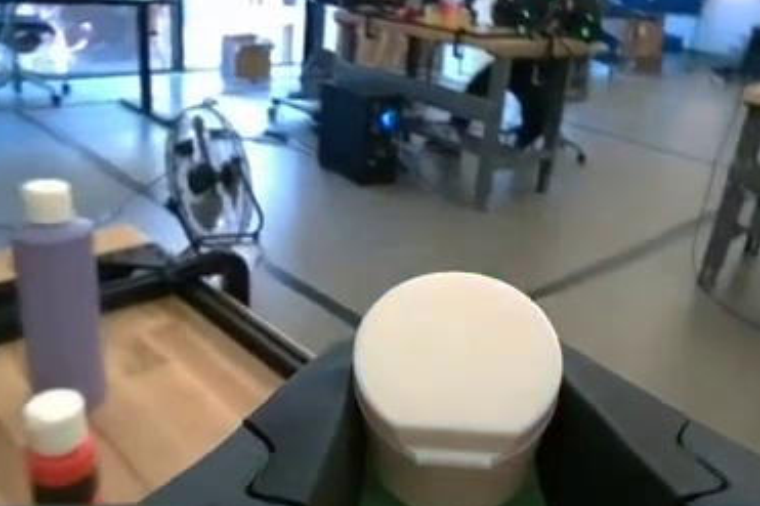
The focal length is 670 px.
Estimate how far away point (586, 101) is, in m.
5.563
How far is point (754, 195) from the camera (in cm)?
291.1
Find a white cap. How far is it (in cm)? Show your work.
Position in the image: (56, 425)
Opposite edges: (50, 389), (61, 456)
Size in the image = sqrt((61 - 50)^2 + (456 - 389)^2) = 68 px
True size ≈ 3.3 cm
Depth = focal length * true size / size in the image = 670 * 3.3 / 68 = 32.5 cm
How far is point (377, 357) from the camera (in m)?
0.087
